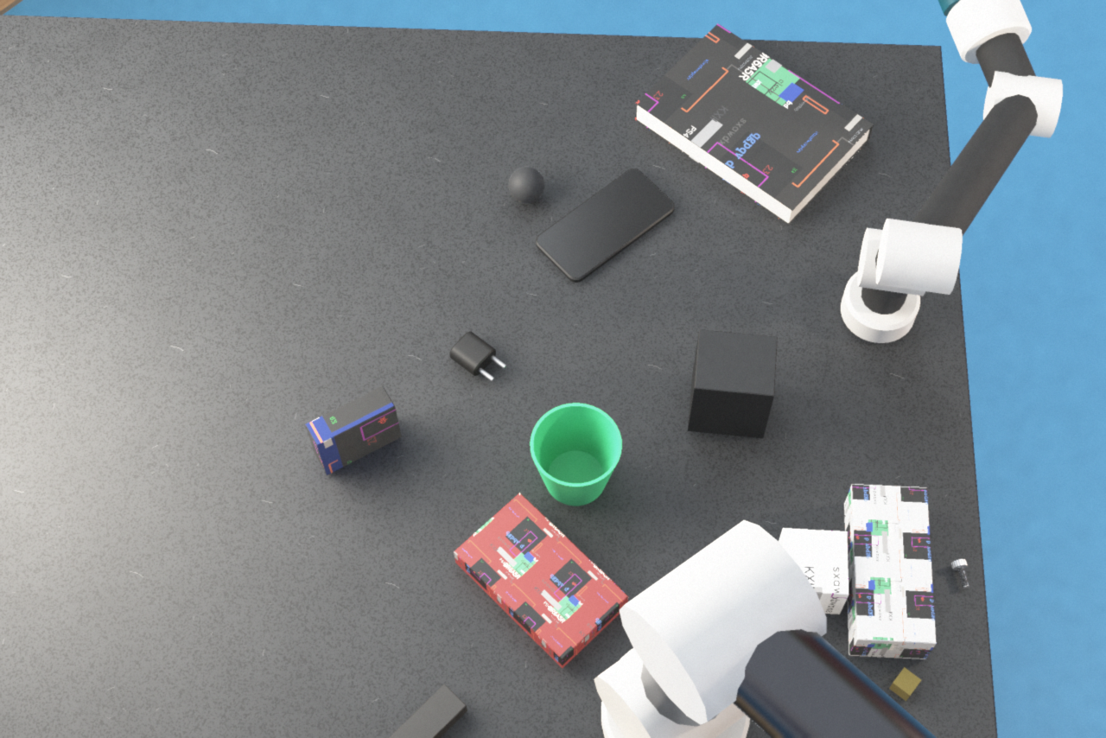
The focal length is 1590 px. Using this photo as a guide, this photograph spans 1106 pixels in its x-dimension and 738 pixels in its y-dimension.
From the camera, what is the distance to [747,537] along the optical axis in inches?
45.31

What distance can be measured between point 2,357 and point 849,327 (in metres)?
0.883

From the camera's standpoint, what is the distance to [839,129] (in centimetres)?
174.2

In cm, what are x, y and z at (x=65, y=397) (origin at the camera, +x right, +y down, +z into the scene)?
(-50.1, 3.0, 163.1)

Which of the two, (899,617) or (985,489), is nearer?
(899,617)

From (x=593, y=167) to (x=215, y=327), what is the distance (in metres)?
0.447

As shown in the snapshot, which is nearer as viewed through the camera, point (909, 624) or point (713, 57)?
point (909, 624)

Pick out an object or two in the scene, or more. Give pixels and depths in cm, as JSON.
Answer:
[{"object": "book", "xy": [753, 123], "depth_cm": 174.7}, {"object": "bolt", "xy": [960, 568], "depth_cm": 152.8}]

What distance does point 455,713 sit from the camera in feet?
4.778

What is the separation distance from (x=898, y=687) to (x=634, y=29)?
152.4 centimetres

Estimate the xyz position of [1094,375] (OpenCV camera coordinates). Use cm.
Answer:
(81.6, 1.0, 239.3)

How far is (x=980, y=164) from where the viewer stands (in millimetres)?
1480

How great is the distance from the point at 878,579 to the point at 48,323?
0.889m

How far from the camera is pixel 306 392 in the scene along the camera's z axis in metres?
1.631

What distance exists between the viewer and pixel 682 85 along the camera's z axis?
177.1 centimetres

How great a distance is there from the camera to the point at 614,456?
60.11 inches

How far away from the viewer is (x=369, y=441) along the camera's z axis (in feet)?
5.170

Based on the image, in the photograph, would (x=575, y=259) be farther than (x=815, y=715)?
Yes
